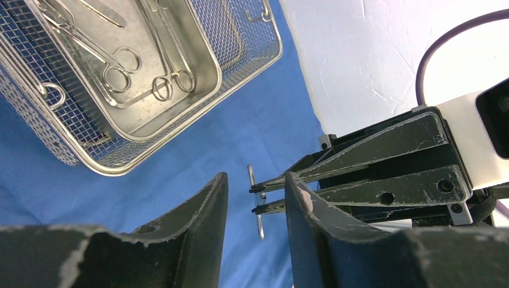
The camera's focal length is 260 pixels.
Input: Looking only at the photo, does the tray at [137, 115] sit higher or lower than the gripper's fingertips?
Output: Higher.
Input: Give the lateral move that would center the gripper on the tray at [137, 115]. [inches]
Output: 5.0 inches left.
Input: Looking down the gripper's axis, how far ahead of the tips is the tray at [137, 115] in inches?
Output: 4.8 inches.
